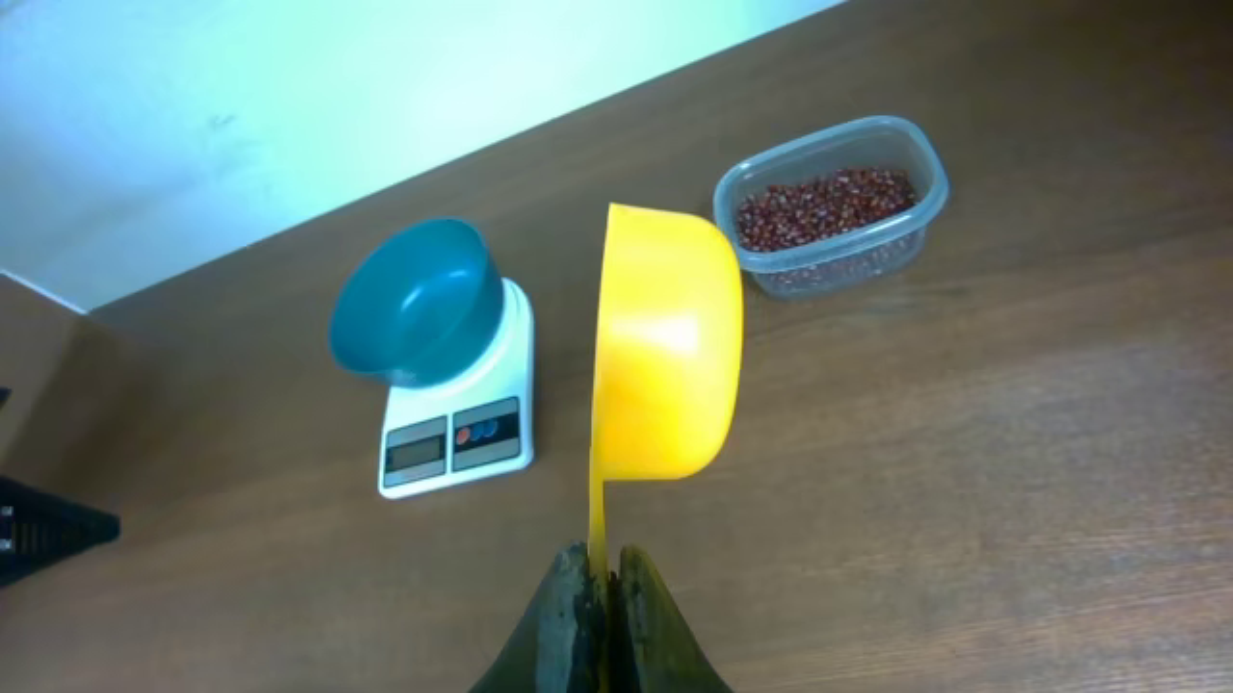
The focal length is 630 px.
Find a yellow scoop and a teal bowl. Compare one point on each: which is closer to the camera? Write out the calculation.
Yellow scoop: at (669, 376), depth ≈ 11.0 cm
Teal bowl: at (420, 301), depth ≈ 63.0 cm
Depths: 11.0 < 63.0
Answer: yellow scoop
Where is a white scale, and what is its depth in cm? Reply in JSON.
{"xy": [455, 430], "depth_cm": 55.8}
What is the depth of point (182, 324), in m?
0.912
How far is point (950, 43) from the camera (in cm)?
60.1
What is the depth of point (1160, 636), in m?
0.317
